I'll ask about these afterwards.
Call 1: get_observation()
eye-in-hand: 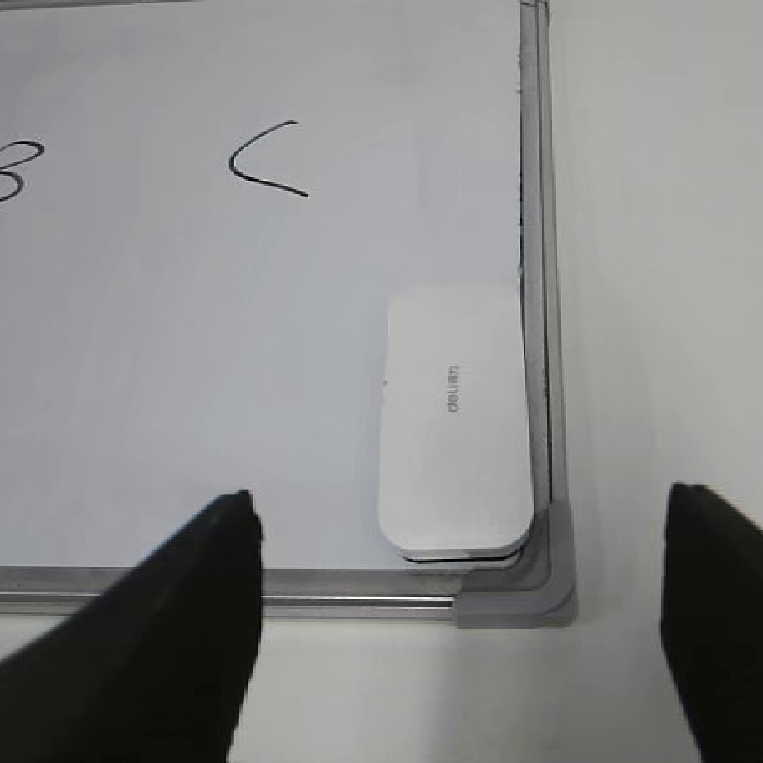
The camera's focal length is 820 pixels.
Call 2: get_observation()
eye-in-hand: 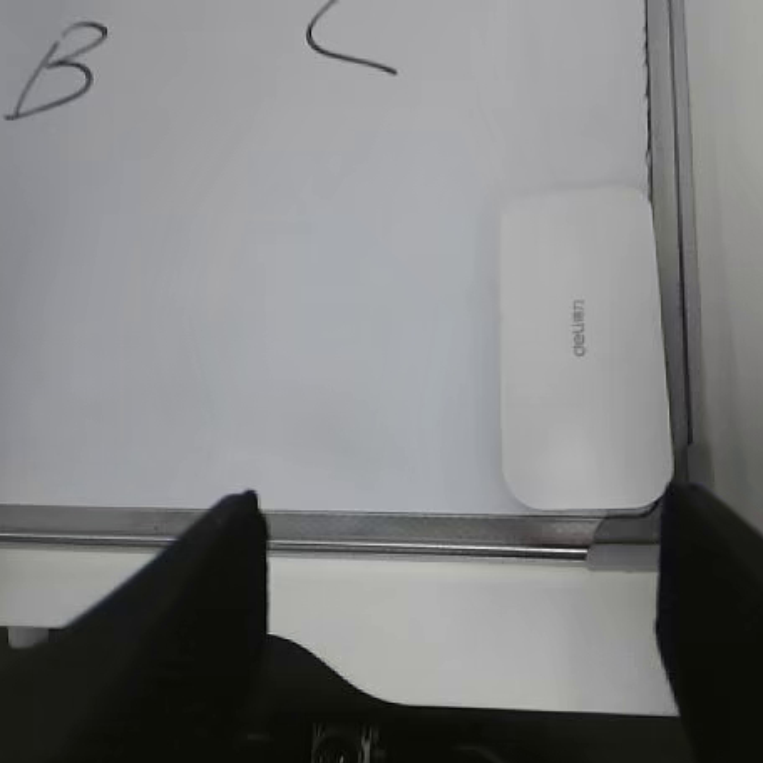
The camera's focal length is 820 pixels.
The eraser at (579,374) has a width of 6 centimeters.
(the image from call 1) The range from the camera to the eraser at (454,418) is 35 centimeters.
